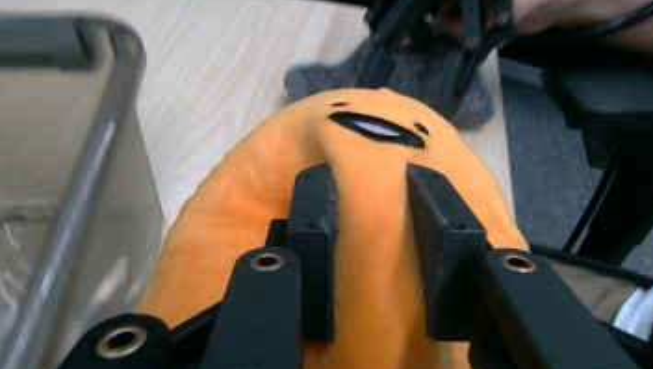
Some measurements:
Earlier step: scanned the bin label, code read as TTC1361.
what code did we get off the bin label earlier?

The bin label code was TTC1361.

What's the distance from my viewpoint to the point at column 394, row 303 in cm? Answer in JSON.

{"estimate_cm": 8.9}

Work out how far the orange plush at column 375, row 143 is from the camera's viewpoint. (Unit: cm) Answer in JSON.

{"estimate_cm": 11.4}

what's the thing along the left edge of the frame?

It's a clear plastic bin or container with a thick rim.

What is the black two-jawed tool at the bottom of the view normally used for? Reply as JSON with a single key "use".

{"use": "gripping and holding objects"}

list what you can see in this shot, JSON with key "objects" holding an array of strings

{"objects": ["orange plush toy with a face", "black gripper jaws", "clear plastic container", "fuzzy grey item", "second black gripper or mechanism", "light wood tabletop", "grey floor"]}

